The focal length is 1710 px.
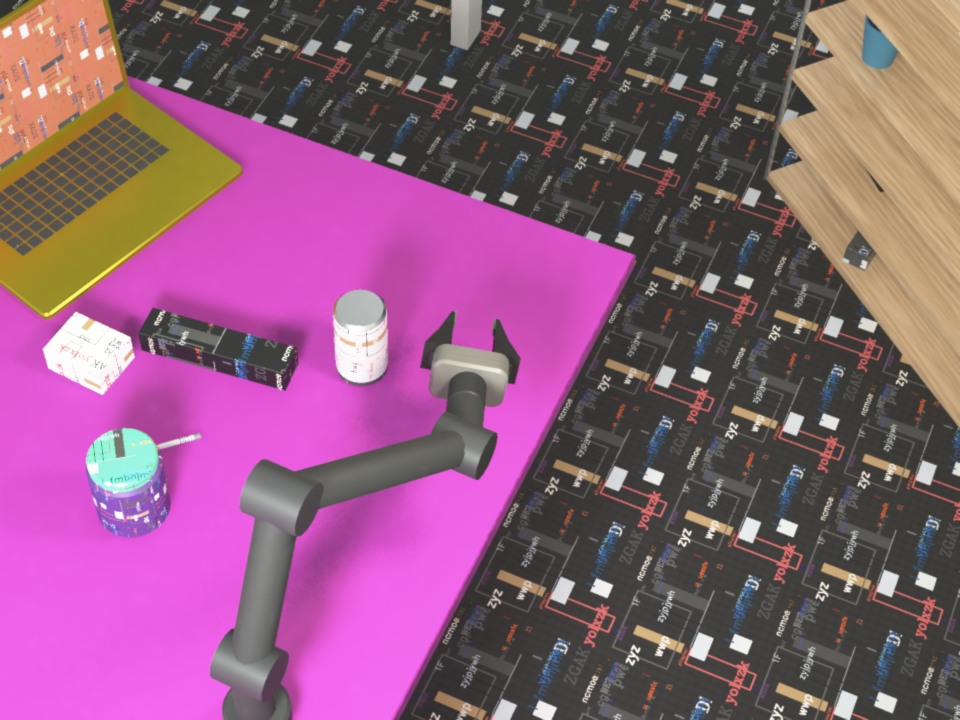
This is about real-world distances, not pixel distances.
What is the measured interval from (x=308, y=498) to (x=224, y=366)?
54.3 cm

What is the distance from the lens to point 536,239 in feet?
7.632

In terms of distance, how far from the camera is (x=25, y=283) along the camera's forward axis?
7.339 feet

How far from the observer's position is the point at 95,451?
1.961 metres

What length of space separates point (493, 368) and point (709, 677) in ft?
2.807

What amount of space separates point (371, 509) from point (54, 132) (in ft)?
2.490

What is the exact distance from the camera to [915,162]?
289.1 cm

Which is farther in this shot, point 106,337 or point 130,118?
point 130,118

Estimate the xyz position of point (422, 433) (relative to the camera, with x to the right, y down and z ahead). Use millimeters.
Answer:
(-72, 92, 2127)

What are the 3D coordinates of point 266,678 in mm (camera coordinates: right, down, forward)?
(-219, 327, 1749)

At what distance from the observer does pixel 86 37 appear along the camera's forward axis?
2348 millimetres

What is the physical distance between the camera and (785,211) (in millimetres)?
3190

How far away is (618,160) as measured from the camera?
3.256 meters

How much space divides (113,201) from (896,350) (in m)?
1.418

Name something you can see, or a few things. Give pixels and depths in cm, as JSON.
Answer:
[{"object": "laptop", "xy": [85, 156], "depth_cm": 237.6}, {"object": "jar", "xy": [128, 482], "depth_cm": 193.7}]

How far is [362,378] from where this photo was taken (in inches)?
84.62

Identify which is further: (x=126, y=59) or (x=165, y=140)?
(x=126, y=59)

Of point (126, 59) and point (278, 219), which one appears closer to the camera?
point (278, 219)
